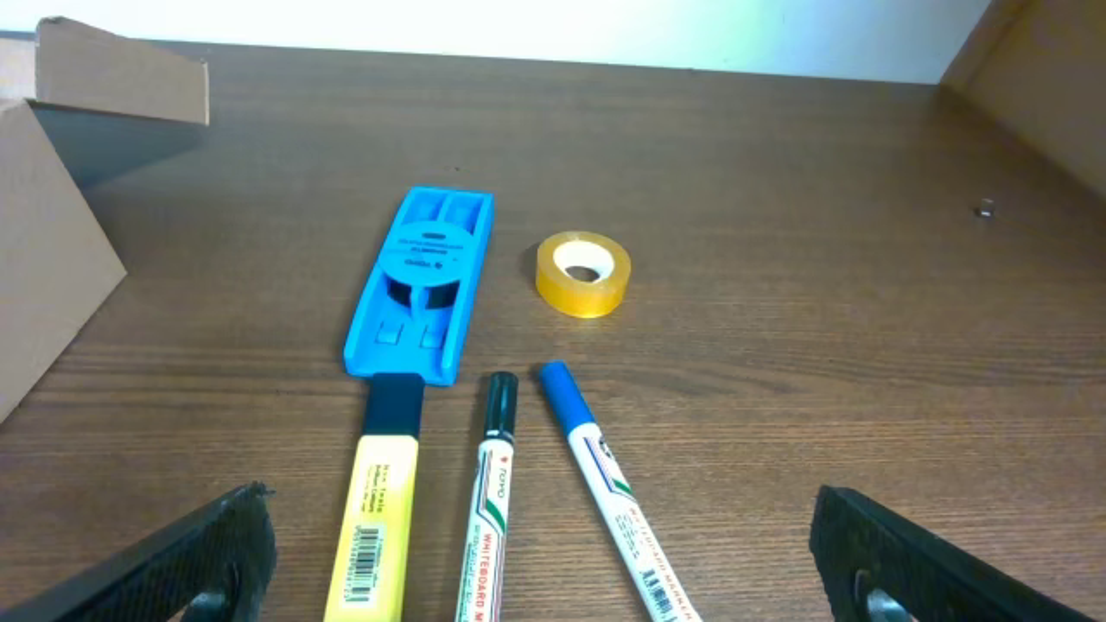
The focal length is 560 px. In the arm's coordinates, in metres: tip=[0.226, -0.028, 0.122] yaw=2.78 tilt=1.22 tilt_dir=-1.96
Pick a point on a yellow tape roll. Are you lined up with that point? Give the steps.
Yellow tape roll: pixel (584, 296)
Spot straight below the gripper: below the image
Gap right in the image ≈ 0.029 m
Gap up in the image ≈ 0.183 m
Image right, in the arm's axes = (cos(yaw), sin(yaw)) = (cos(2.78), sin(2.78)) = (-0.935, 0.354)
Image up, in the arm's axes = (-sin(yaw), cos(yaw)) = (-0.354, -0.935)
Move = gap right × image right + gap up × image up = 0.029 × (-0.935, 0.354) + 0.183 × (-0.354, -0.935) = (-0.092, -0.161) m
Goal = tip + move = (0.226, -0.028) + (-0.092, -0.161) = (0.134, -0.189) m
Length of the move = √((-0.092)² + (-0.161)²) = 0.185 m
Lined up (within 0.02 m)? 0.185 ≥ 0.02, so no
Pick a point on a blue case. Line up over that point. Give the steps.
Blue case: pixel (408, 329)
Spot straight below the gripper: below the image
Gap right in the image ≈ -0.062 m
Gap up in the image ≈ 0.154 m
Image right, in the arm's axes = (cos(yaw), sin(yaw)) = (cos(2.78), sin(2.78)) = (-0.935, 0.354)
Image up, in the arm's axes = (-sin(yaw), cos(yaw)) = (-0.354, -0.935)
Move = gap right × image right + gap up × image up = -0.062 × (-0.935, 0.354) + 0.154 × (-0.354, -0.935) = (0.003, -0.166) m
Goal = tip + move = (0.226, -0.028) + (0.003, -0.166) = (0.229, -0.194) m
Length of the move = √(0.003² + (-0.166)²) = 0.166 m
Already lined up (within 0.02 m)? 0.166 ≥ 0.02, so no
